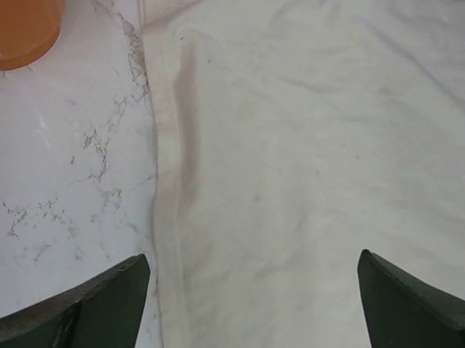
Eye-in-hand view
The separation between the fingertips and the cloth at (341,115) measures 0.303 m.
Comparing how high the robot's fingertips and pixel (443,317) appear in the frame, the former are higher.
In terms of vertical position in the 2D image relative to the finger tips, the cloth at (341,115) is further up.
